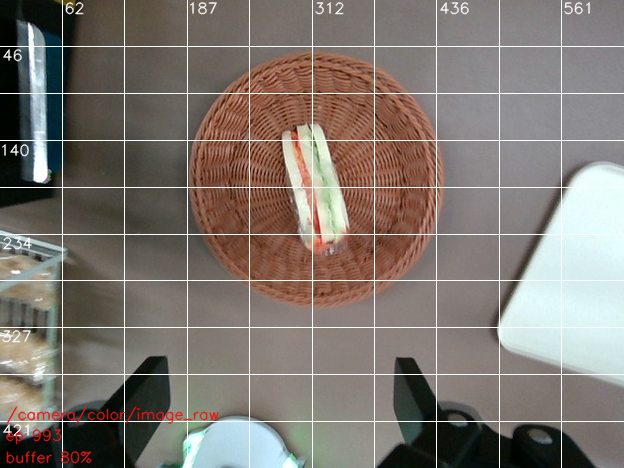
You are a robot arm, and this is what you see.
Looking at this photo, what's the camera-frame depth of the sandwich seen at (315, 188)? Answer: Its depth is about 40.5cm.
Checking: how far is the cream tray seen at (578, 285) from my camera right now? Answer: Somewhere near 49.8cm.
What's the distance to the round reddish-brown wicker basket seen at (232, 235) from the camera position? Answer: The depth is 49.7cm.
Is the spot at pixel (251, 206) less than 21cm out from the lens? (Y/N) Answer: N.
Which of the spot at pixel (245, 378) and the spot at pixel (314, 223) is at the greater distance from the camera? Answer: The more distant is the spot at pixel (245, 378).
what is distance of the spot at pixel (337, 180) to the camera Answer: I'd say 41.4cm.
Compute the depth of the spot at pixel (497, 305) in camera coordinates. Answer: 52.0cm.
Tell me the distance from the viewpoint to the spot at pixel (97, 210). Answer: About 53.8cm from the camera.
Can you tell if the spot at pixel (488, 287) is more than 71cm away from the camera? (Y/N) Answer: N.
